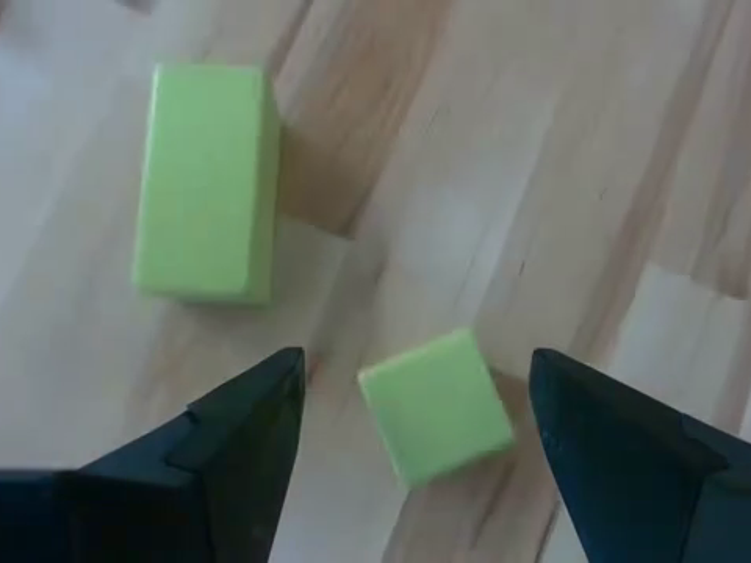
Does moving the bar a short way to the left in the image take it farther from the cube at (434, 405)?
Yes

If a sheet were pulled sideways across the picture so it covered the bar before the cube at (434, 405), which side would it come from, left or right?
Left

